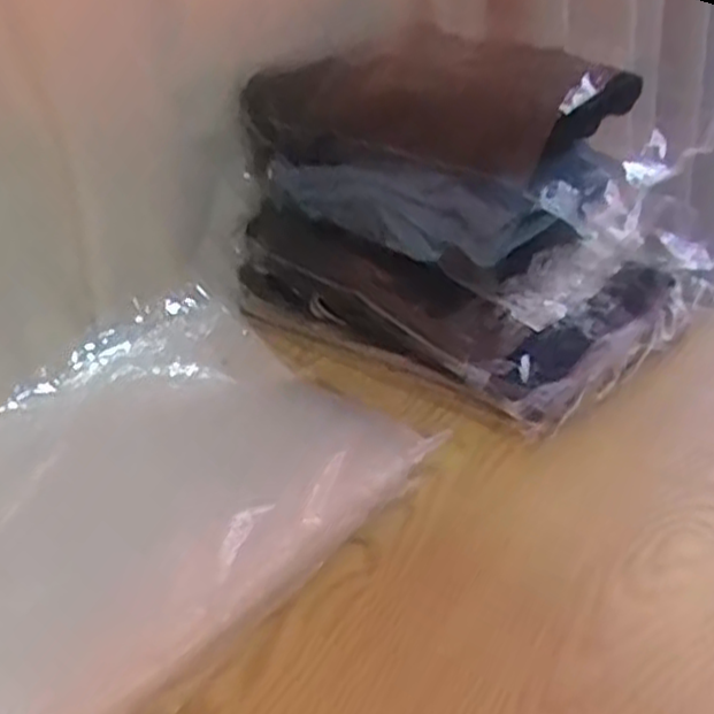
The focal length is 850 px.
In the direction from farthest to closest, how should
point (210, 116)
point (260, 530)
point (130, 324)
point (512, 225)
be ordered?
1. point (210, 116)
2. point (130, 324)
3. point (512, 225)
4. point (260, 530)

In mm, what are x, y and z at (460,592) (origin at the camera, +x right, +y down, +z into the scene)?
(62, 141, 510)

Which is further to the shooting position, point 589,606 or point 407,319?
point 407,319

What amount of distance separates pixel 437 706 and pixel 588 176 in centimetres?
40.2

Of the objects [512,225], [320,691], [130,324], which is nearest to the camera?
[320,691]

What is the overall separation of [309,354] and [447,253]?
17.8 cm

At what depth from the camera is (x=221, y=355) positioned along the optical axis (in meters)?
0.71

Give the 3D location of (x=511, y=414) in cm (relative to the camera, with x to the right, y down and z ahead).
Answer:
(11.4, 4.3, 63.0)

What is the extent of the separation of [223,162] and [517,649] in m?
0.53

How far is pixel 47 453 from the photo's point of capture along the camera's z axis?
25.23 inches

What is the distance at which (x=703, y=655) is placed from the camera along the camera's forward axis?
1.558 feet

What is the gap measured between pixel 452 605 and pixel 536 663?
0.06 metres

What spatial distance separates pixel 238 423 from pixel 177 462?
2.06 inches

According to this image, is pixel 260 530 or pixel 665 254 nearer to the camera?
pixel 260 530

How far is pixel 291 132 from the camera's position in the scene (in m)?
0.76

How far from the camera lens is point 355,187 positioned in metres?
0.70

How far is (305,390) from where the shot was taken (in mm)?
663

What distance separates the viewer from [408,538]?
1.871 ft

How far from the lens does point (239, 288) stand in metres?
0.86

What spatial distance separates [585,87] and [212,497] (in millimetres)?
397

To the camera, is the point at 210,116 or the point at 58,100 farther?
the point at 210,116

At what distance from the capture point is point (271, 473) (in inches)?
22.86

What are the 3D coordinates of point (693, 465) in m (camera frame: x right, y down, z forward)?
(0.236, 0.076, 0.593)
